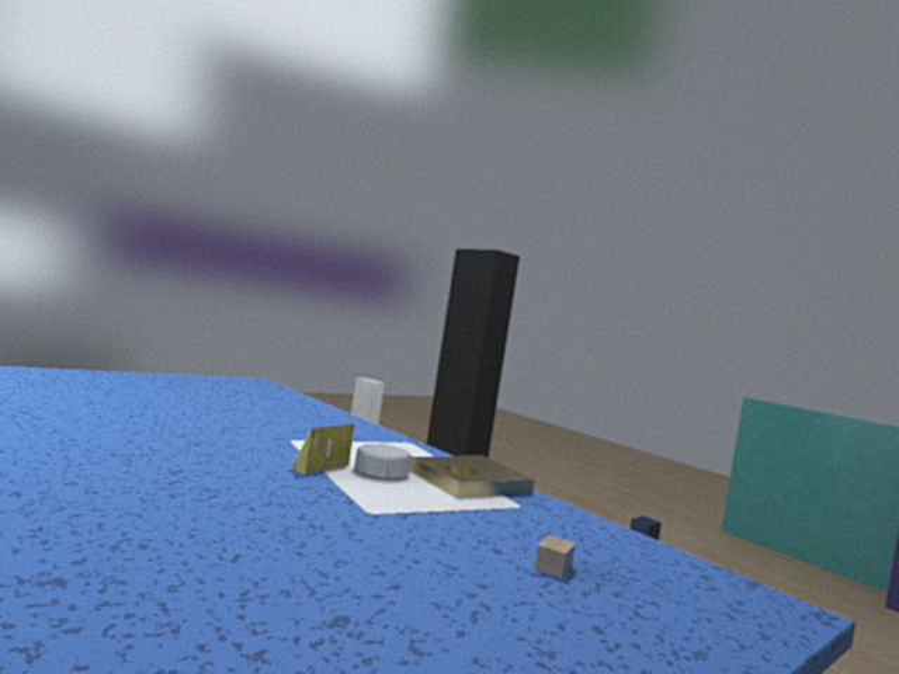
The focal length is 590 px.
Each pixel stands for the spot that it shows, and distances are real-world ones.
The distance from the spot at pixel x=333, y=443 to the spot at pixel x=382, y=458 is 8 centimeters.
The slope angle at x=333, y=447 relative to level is 90°.
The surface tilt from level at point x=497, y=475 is 2°.
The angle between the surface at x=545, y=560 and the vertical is 0°.
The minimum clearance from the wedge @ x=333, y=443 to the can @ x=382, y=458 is 1 centimeter.
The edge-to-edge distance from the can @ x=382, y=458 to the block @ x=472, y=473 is 1 centimeter.
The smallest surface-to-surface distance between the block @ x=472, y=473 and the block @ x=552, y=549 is 19 centimeters.
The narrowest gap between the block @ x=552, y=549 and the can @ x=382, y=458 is 28 centimeters.
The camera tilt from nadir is 88°.
